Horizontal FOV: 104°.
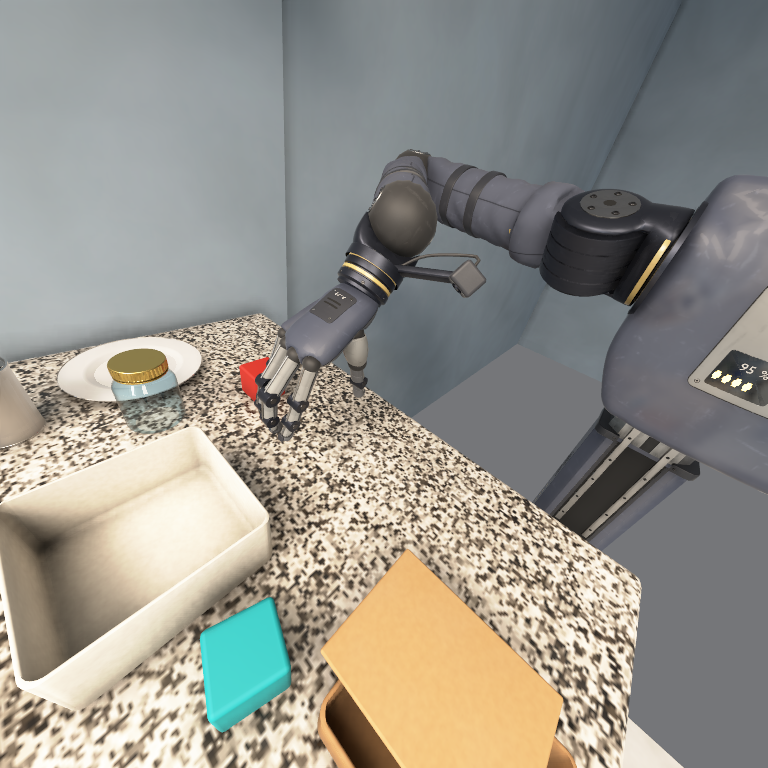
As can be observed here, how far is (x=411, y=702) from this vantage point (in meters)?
0.193

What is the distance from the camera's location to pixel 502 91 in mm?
1018

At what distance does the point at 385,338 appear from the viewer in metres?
1.239

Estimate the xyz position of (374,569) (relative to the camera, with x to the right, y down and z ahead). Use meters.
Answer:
(-0.010, 0.188, 0.306)

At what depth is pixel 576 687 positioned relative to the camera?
258 millimetres

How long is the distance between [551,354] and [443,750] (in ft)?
10.780

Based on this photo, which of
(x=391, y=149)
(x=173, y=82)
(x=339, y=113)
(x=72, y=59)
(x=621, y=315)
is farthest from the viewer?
(x=621, y=315)

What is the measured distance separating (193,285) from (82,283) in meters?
0.159

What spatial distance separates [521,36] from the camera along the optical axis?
3.133 feet

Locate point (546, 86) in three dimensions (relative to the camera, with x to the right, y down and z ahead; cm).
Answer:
(64.7, -118.4, 119.8)

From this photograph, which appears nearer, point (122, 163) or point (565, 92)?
point (122, 163)

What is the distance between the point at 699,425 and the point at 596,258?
22.1cm

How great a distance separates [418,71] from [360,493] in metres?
0.993

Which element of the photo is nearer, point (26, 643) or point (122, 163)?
point (26, 643)

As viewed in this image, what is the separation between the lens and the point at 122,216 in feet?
1.545

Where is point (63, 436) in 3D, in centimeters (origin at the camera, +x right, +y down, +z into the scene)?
(-39.2, 6.4, 36.8)

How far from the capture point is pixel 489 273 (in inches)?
67.08

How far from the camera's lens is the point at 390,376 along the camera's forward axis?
4.711 feet

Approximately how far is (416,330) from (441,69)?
84.0 centimetres

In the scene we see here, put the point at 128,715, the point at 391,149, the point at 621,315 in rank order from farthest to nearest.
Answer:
1. the point at 621,315
2. the point at 391,149
3. the point at 128,715

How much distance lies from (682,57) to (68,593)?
3485 mm

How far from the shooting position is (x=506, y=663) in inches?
8.54
